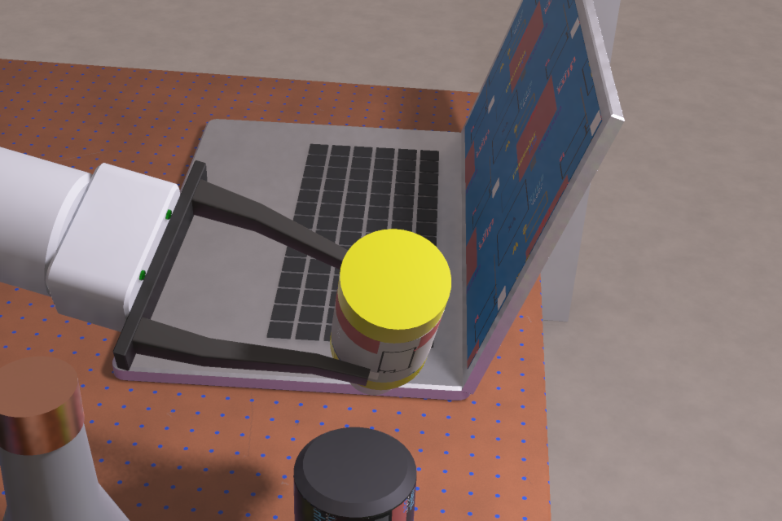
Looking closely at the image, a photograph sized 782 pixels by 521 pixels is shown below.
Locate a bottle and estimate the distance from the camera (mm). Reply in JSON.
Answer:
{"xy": [388, 306], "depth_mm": 472}

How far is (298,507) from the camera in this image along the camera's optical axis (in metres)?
0.47

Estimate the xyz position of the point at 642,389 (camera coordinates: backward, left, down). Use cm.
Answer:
(-193.0, -44.2, 22.7)

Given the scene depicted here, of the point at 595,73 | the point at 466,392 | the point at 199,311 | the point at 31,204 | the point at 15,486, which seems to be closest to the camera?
the point at 15,486

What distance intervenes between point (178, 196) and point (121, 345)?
0.08 meters

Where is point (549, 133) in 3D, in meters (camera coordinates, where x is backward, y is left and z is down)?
(-0.686, -0.099, -0.080)

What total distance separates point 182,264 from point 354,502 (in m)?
0.38

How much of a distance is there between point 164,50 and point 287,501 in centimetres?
254.2

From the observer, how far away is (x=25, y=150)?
37.16 inches

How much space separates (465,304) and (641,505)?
1067mm

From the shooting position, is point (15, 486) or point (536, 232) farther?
point (536, 232)

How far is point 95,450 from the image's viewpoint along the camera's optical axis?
2.154 ft

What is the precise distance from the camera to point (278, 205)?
2.834 ft

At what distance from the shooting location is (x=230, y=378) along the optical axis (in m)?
0.70

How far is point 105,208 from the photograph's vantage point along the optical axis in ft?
1.68

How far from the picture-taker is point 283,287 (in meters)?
0.78

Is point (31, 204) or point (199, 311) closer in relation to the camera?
point (31, 204)

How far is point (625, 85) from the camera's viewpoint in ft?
9.60
